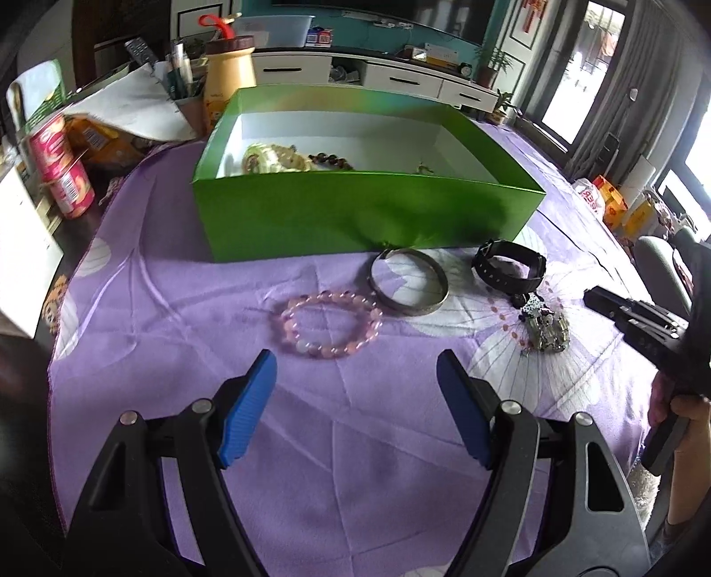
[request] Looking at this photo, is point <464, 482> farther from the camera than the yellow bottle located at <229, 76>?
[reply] nope
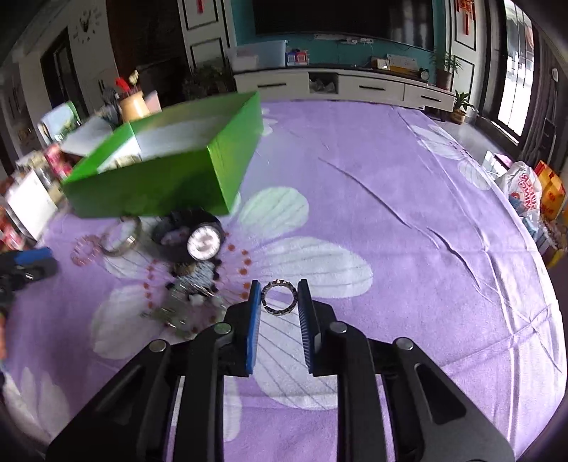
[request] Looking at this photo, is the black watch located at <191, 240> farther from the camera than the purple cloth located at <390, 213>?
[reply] nope
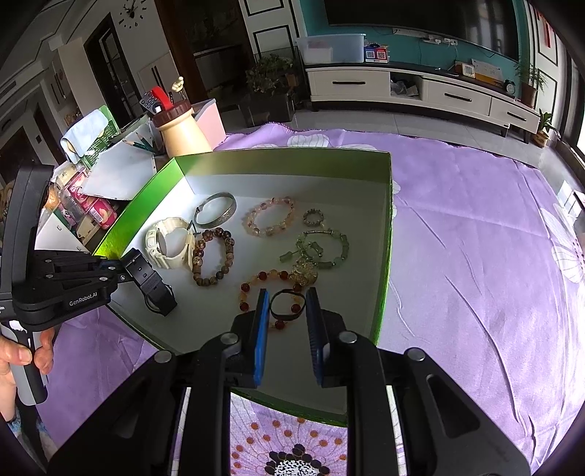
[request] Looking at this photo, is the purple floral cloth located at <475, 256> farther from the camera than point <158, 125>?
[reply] nope
